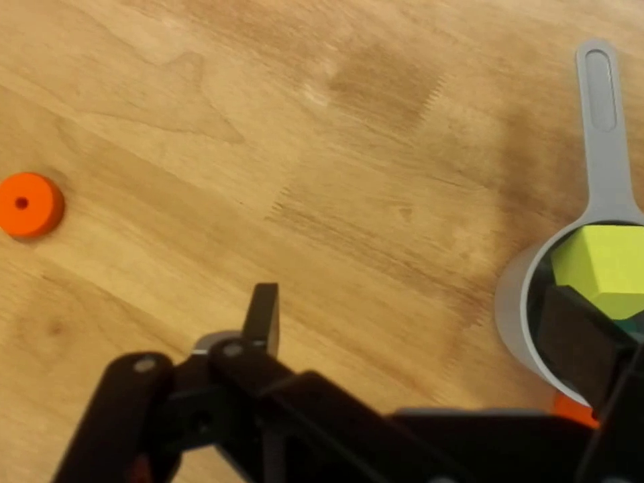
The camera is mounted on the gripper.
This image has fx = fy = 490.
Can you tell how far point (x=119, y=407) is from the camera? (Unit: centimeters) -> ~9.3 centimeters
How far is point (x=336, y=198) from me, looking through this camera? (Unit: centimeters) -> ~28.3 centimeters
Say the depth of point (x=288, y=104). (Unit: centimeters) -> ~29.0 centimeters
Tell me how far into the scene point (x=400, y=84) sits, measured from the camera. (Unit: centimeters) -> ~29.1 centimeters
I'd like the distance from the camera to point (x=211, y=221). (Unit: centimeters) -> ~28.3 centimeters
